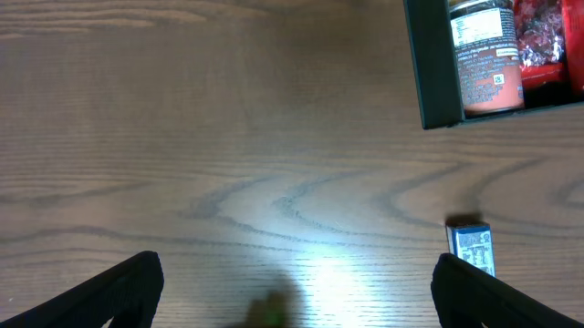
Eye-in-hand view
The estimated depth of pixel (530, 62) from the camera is 29 cm.
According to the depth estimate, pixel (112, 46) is 34 cm from the camera.
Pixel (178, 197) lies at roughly 35 cm from the camera.
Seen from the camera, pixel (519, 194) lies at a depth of 33 cm.
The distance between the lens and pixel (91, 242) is 36 cm.
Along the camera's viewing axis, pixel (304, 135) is 34 cm out.
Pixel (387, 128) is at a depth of 33 cm.
